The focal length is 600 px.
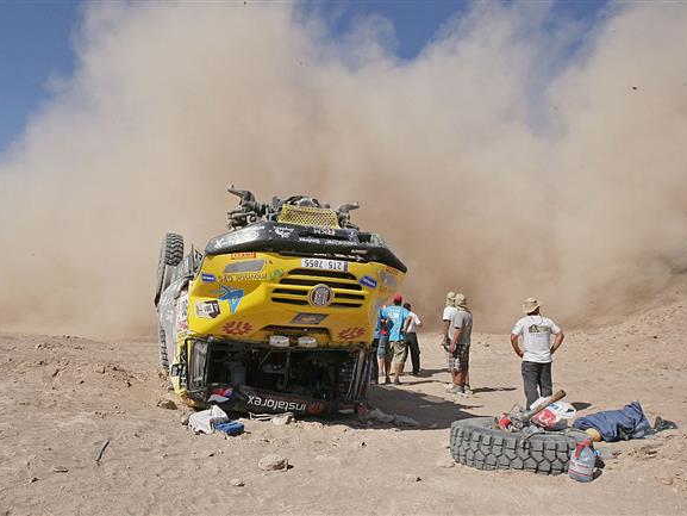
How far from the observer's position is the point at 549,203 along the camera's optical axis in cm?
1928

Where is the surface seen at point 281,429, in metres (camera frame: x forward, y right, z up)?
(5.06, -0.52, -1.45)

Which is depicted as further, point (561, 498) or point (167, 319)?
point (167, 319)

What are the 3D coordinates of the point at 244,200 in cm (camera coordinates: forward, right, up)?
(606, -100, 58)

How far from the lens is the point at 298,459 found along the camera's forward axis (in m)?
4.29

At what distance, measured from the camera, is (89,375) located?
22.3ft

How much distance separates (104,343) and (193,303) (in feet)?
24.2

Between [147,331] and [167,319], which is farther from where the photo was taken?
[147,331]

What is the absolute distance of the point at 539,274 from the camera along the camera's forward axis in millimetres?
17561

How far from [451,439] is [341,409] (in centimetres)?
165

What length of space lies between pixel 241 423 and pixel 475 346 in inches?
345

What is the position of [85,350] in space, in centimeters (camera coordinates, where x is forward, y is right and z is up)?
(964, -416, -150)

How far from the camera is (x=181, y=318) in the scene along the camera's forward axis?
5.53m

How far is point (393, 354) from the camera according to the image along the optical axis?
9.50 m

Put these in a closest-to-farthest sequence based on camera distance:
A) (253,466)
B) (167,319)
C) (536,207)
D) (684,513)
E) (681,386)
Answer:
1. (684,513)
2. (253,466)
3. (167,319)
4. (681,386)
5. (536,207)

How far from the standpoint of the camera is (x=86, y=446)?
4.14 metres

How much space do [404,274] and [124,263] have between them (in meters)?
13.7

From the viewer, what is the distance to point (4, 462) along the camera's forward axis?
3.65 m

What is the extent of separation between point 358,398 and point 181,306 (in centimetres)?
192

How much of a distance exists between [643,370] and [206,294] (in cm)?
748

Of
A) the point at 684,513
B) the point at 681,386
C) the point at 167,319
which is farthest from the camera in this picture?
the point at 681,386

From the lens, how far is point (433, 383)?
29.7ft

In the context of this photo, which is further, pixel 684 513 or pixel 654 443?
pixel 654 443
